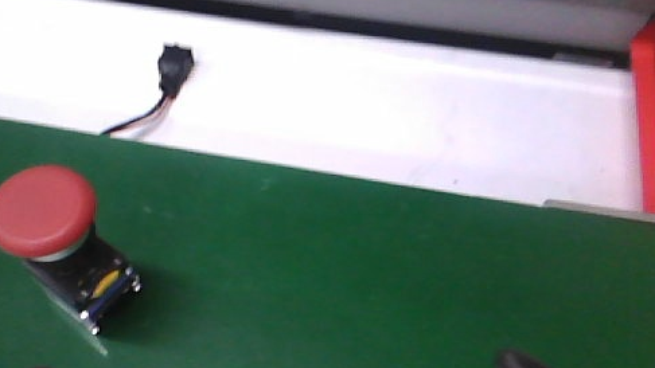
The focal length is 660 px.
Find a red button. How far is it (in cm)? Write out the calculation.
Pixel: (39, 212)
Endpoints: (41, 165), (41, 257)
Size in the image = 257 - 165 = 92 px
Real size ~ 3.3 cm
Depth = focal length * real size / size in the image = 660 * 3.3 / 92 = 23.7 cm
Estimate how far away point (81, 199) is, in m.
0.23
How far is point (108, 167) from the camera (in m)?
0.34
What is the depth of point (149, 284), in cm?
30.2
